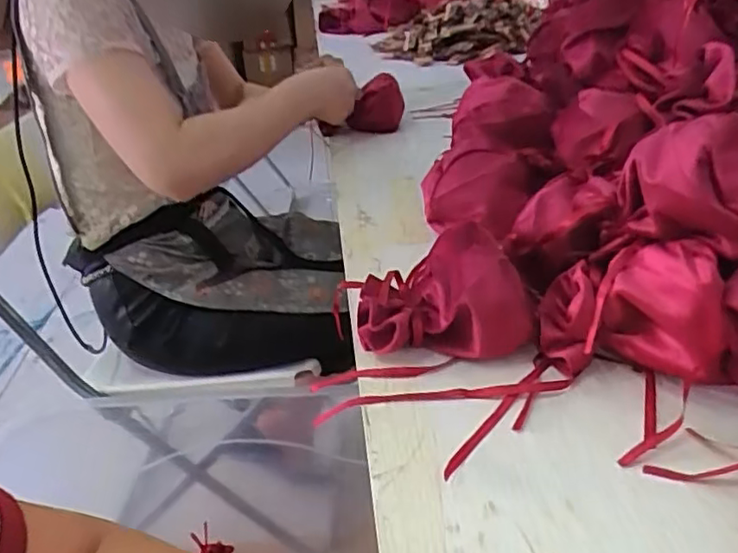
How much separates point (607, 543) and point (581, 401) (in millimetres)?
108

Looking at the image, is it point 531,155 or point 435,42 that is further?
point 435,42

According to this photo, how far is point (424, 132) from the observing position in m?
0.96

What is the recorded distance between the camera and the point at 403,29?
1411mm

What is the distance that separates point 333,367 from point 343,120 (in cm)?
37.1

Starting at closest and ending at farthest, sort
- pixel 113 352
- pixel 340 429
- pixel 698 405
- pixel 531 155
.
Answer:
pixel 698 405
pixel 531 155
pixel 340 429
pixel 113 352

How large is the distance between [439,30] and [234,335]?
2.703 ft

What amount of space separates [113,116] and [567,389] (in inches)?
24.10

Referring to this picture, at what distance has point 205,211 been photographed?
3.244 feet

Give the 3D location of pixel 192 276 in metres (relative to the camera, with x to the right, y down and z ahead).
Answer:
(-0.261, -0.001, 0.942)

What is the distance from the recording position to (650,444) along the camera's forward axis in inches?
14.50

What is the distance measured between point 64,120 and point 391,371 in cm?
62.5

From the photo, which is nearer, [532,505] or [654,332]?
[532,505]

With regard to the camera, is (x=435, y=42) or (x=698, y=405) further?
(x=435, y=42)

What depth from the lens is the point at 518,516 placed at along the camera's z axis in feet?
1.11

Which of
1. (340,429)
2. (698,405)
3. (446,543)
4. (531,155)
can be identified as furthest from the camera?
(340,429)

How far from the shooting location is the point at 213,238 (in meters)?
0.96

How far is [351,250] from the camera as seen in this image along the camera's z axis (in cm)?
61.8

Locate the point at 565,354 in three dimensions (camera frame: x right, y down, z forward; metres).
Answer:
(0.133, 0.053, 0.433)

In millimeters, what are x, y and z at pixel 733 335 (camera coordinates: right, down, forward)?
(212, 34, 371)

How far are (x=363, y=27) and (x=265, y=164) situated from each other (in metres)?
0.99

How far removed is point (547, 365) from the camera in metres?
0.45

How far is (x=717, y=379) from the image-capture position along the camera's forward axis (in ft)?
1.27
